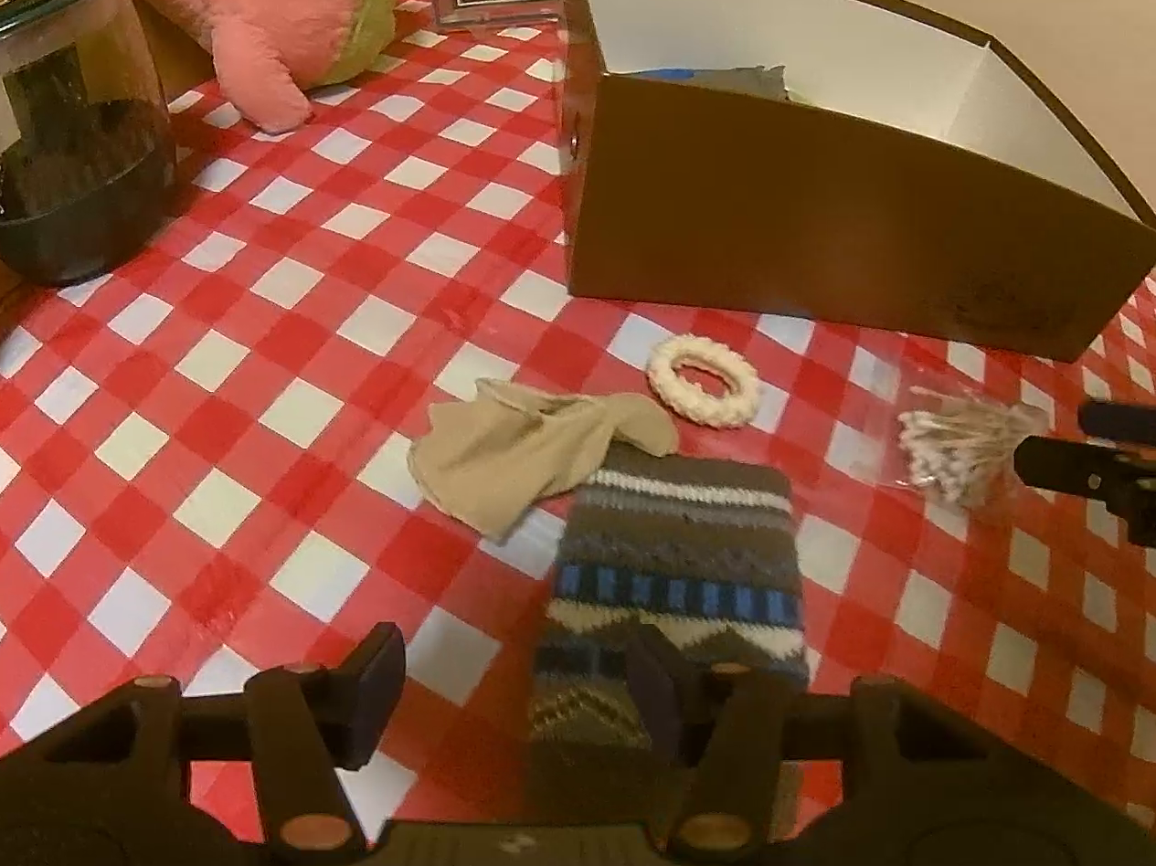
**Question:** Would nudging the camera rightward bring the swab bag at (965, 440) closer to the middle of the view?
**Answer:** yes

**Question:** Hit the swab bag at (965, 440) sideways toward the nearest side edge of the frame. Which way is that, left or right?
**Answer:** right

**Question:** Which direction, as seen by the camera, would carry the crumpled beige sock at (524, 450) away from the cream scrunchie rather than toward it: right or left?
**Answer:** left

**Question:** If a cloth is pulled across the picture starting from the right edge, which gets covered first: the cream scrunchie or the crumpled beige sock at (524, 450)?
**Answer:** the cream scrunchie

